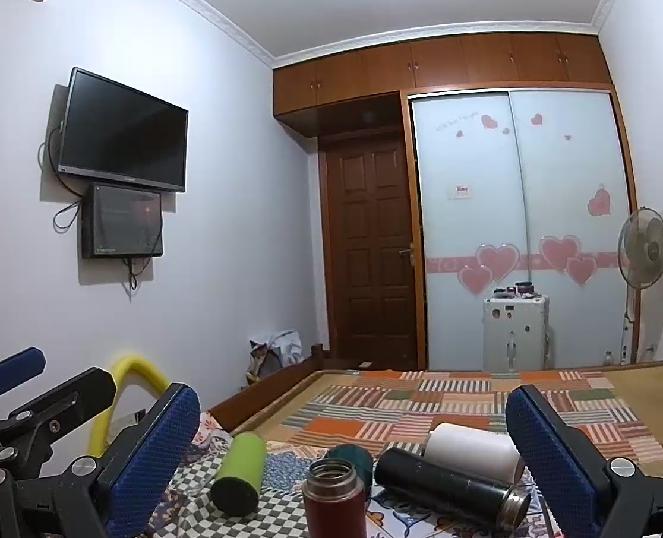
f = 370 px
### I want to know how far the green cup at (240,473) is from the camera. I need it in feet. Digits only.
1.4

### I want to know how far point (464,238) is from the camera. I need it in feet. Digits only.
7.6

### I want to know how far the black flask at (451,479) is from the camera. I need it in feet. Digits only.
1.2

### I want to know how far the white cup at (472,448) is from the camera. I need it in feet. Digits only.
1.4

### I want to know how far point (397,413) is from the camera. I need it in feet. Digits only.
3.8

